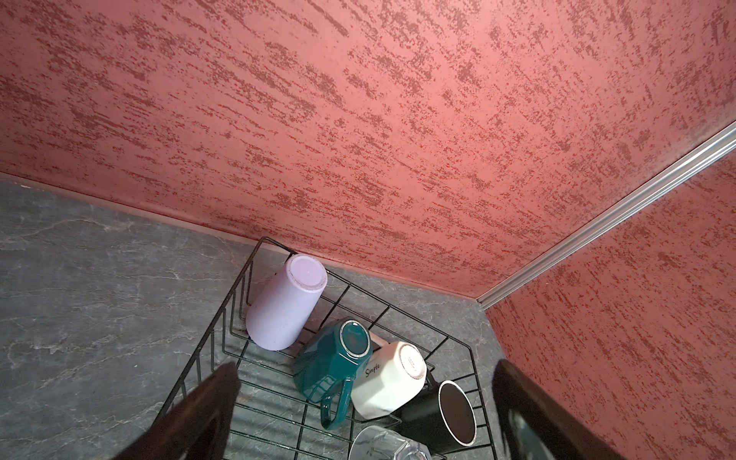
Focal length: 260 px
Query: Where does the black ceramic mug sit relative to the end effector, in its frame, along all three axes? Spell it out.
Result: Right one hundred eight millimetres, down three hundred four millimetres, forward one hundred fifty-four millimetres.
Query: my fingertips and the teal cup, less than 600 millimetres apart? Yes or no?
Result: Yes.
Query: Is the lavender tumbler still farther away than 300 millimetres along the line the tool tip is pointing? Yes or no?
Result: No.
